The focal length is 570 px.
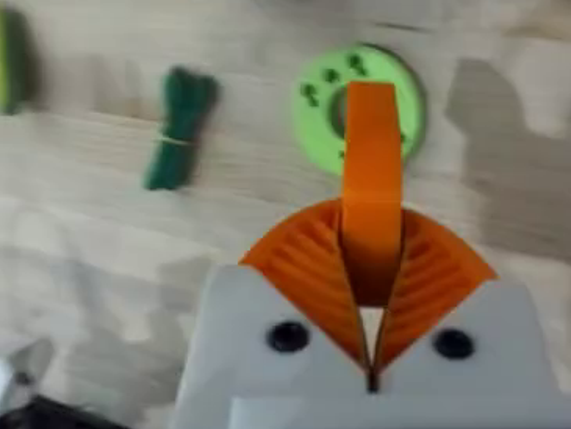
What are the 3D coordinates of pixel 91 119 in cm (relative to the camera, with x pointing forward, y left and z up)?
(49.8, 16.0, 8.0)

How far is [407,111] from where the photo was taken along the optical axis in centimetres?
35.8

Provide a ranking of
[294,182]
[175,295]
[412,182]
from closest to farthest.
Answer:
[412,182] → [294,182] → [175,295]

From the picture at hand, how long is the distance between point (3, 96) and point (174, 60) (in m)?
0.152

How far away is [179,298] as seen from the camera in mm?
501

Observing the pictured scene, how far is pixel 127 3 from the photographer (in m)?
0.455

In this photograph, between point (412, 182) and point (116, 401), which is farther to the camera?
point (116, 401)

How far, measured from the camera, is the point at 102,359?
21.93 inches

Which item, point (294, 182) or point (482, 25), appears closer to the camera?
point (482, 25)

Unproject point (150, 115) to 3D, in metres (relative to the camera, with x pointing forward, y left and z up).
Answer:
(0.471, 0.106, 0.080)

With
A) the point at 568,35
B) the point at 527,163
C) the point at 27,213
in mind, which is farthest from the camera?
the point at 27,213

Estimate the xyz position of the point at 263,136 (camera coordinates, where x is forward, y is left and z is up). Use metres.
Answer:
(0.430, 0.016, 0.058)

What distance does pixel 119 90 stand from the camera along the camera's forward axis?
47.8cm

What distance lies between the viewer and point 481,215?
0.371 meters

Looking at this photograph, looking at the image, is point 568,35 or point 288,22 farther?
point 288,22

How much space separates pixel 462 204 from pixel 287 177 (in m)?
0.131

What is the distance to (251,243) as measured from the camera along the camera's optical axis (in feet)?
1.499

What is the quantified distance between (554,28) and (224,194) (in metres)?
0.266

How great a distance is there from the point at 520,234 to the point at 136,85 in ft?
1.031

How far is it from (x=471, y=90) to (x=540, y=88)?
43mm

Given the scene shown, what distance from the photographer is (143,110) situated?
473 mm

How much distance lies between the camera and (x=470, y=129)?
36.2 cm

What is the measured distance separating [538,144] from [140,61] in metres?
0.308
